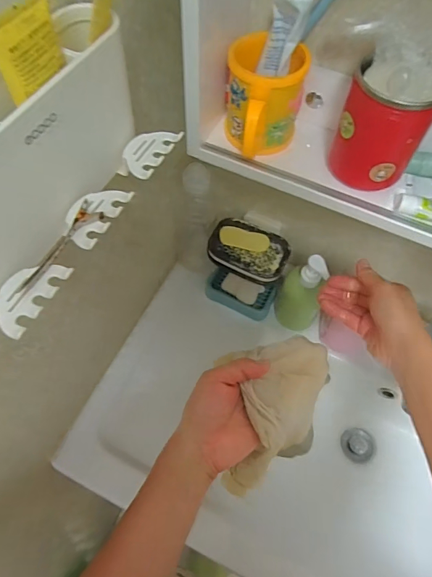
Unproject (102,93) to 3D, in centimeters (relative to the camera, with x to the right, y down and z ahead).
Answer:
(-8.4, -14.5, 30.9)

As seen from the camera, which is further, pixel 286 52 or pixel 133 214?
pixel 133 214

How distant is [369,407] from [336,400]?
0.06 metres

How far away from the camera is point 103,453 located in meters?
0.63

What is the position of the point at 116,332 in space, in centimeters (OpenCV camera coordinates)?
(-15.9, 7.0, 66.8)

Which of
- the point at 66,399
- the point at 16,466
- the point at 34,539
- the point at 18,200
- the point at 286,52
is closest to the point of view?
the point at 18,200

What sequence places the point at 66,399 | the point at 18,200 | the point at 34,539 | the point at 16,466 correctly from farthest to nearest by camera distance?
1. the point at 34,539
2. the point at 66,399
3. the point at 16,466
4. the point at 18,200

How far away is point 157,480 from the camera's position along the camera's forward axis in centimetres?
37.9

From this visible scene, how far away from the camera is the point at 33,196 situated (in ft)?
0.93

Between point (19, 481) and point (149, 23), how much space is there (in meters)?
0.57

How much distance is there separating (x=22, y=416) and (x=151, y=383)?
0.25m

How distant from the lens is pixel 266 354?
446 millimetres

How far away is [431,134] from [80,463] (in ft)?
2.06

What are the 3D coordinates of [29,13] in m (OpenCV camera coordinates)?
(-0.107, -0.158, 0.239)

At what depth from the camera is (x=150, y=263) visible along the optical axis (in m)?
0.70

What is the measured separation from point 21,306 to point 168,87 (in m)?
0.34

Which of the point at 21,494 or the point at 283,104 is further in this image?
the point at 21,494

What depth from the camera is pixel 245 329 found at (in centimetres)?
77.9

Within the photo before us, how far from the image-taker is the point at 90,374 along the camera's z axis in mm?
631

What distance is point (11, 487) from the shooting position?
53.9cm

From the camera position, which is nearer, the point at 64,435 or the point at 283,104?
the point at 283,104

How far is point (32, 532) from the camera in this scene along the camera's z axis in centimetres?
64.4

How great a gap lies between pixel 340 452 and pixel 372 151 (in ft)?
1.89
